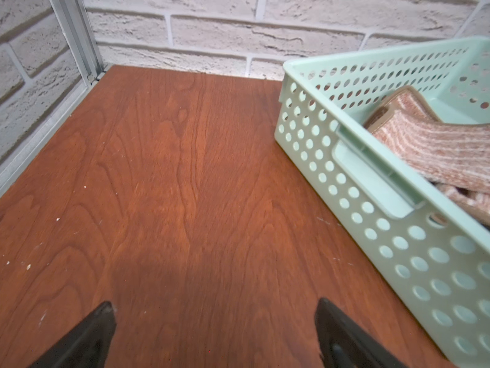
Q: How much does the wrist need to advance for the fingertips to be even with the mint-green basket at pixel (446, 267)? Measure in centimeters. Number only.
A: 2.3
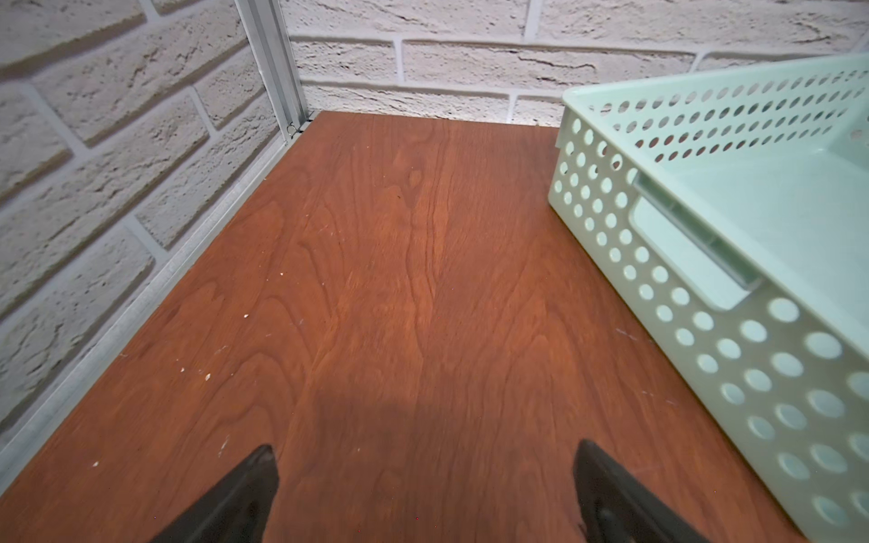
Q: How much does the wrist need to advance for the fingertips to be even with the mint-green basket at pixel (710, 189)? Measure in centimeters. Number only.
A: 21.2
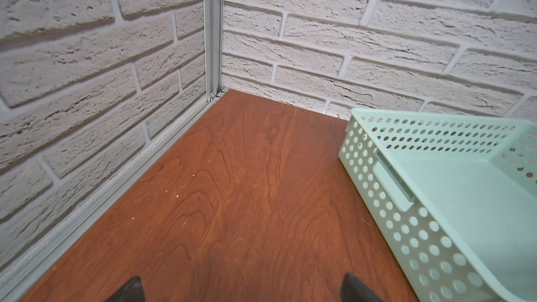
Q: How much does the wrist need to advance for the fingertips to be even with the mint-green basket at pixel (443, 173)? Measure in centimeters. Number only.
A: 23.9
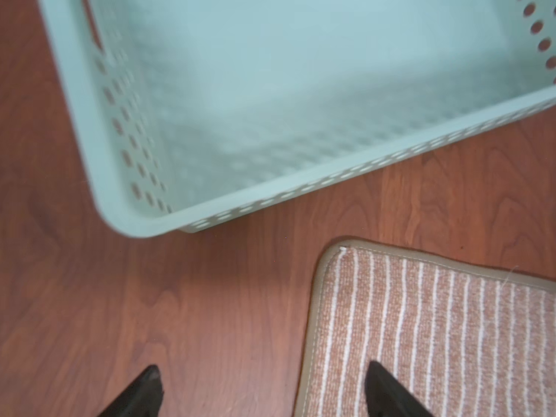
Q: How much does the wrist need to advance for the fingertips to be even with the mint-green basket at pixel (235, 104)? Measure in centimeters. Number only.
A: 14.7
